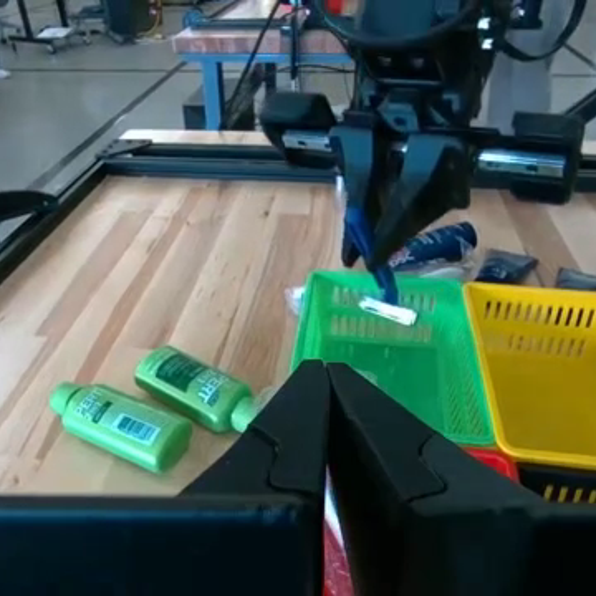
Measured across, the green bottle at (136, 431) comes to 3 centimeters.
